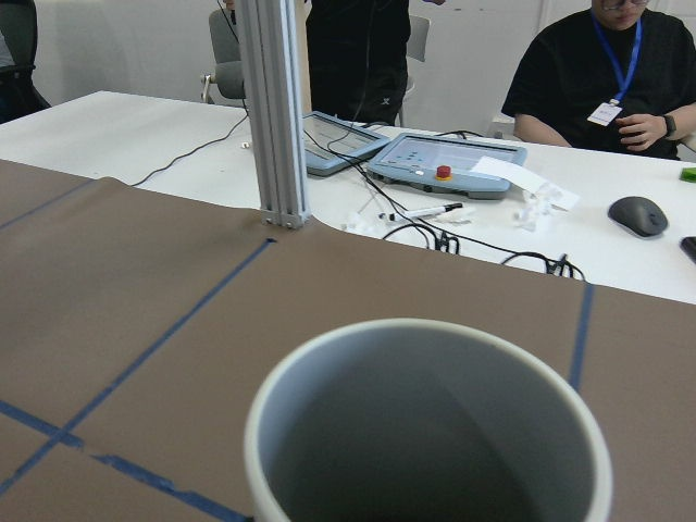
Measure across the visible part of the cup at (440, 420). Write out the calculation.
Physical size: about 8.0 cm
Opposite edges: (247, 420), (594, 420)
Size in the image = 594 - 247 = 347 px
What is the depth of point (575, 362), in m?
0.48
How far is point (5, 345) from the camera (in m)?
0.53
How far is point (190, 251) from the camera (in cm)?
67.3
